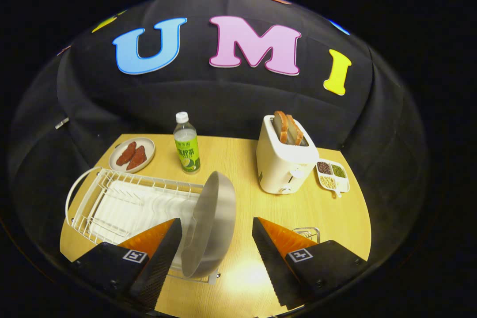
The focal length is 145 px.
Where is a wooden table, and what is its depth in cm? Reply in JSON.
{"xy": [238, 155], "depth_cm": 50.9}
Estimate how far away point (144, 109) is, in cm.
55.6
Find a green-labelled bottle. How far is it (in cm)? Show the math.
Position in the image: (186, 143)
Edge pixels: (175, 144), (197, 140)
Size in the image = sqrt((197 - 175)**2 + (144 - 140)**2) = 22 px
Physical size ~ 5.7 cm
Distance from the camera = focal length * physical size / size in the image = 145 * 5.7 / 22 = 37.6 cm
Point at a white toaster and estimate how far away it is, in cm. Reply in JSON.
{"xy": [284, 165], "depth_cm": 29.8}
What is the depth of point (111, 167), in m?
0.43
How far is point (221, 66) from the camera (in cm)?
41.6
